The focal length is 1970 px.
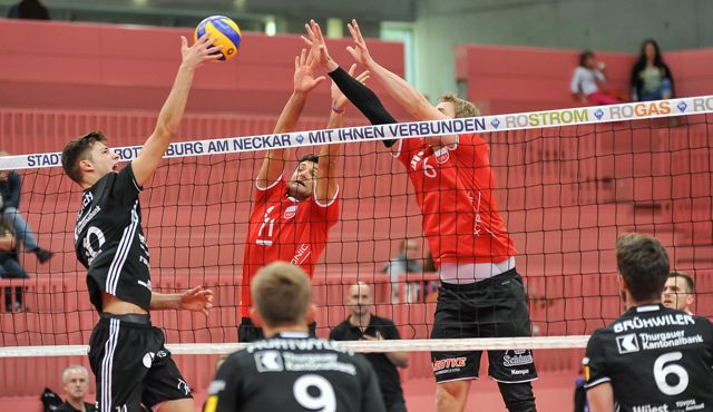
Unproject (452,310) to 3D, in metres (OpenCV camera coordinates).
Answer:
(0.67, 0.72, 13.67)

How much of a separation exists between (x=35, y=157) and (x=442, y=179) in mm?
3469

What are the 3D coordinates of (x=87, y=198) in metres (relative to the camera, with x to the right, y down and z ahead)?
(-1.63, -0.04, 11.94)

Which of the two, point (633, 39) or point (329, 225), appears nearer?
point (329, 225)

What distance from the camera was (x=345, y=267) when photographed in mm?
26533

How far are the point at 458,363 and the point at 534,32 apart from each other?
27842 mm

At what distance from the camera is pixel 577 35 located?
40292 millimetres

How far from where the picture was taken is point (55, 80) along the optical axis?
2935 cm

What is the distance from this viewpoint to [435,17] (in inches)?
1628

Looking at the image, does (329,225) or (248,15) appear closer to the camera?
(329,225)

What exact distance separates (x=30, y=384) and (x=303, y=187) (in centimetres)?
727

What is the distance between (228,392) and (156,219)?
60.0ft

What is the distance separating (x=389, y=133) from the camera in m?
13.9

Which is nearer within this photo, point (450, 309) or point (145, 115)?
point (450, 309)

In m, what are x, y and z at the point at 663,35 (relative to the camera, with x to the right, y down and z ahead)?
(6.11, -3.40, 39.17)

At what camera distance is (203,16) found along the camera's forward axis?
38.2 metres

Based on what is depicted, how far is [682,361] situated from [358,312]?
35.0ft

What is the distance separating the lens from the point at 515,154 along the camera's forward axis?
30.0 m

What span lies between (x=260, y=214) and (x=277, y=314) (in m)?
6.79

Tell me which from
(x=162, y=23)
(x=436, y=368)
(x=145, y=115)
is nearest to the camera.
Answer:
(x=436, y=368)

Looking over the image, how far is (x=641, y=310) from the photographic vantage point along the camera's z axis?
9060mm

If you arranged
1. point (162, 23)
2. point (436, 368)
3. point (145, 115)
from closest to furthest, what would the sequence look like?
point (436, 368) → point (145, 115) → point (162, 23)

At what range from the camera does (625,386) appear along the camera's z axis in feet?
29.2
